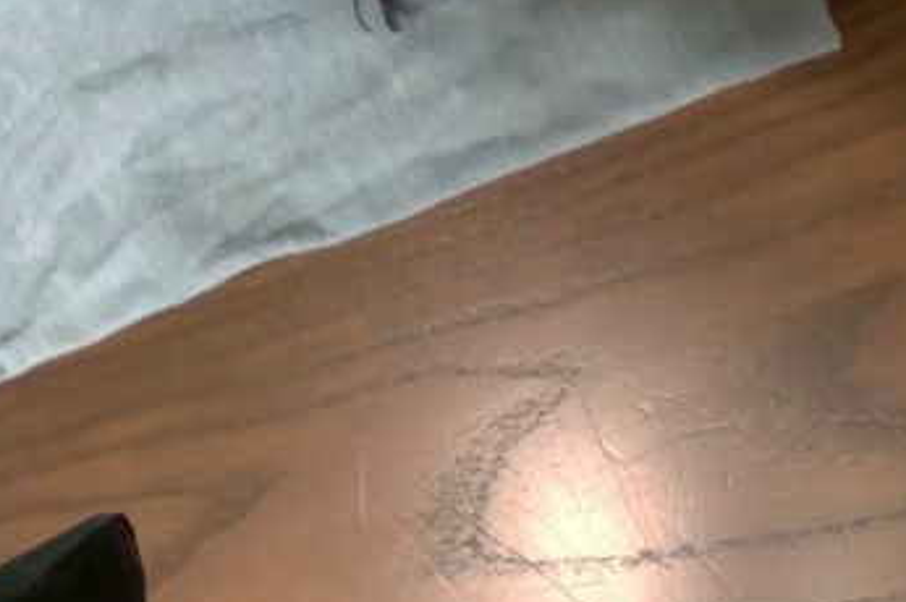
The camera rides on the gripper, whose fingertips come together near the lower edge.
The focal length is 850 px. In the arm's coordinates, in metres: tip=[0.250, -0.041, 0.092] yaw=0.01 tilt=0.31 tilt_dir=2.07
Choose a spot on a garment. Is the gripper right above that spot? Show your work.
Garment: at (137, 45)
Spot straight below the gripper: (621, 348)
Gap right in the picture: about -0.116 m
Gap up in the picture: about 0.070 m
Picture right, in the arm's axes = (cos(yaw), sin(yaw)) = (cos(0.01), sin(0.01)) = (1.000, 0.010)
Picture up, in the arm's axes = (-sin(yaw), cos(yaw)) = (-0.010, 1.000)
Move = gap right * picture right + gap up * picture up = -0.116 * (1.000, 0.010) + 0.070 * (-0.010, 1.000) = (-0.117, 0.069) m
New position = tip + move = (0.250, -0.041) + (-0.117, 0.069) = (0.133, 0.028) m
Length of the move = sqrt((-0.117)^2 + 0.069^2) = 0.136 m
Lined up (within 0.02 m)? 0.136 >= 0.02, so no
